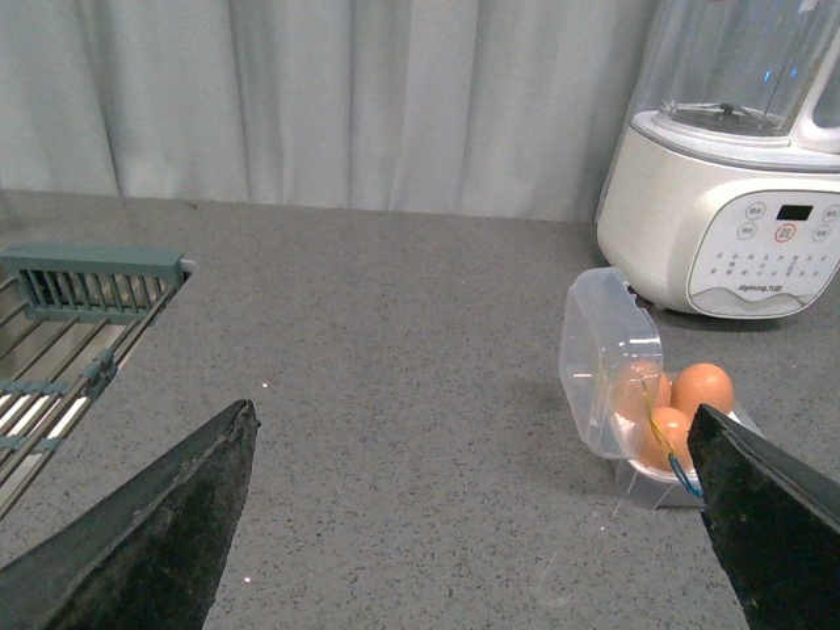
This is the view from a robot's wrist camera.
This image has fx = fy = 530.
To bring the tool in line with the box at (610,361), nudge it right.
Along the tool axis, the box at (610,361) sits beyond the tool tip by 0.171 metres.
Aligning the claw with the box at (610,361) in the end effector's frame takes 0.100 metres right and 0.103 metres down.
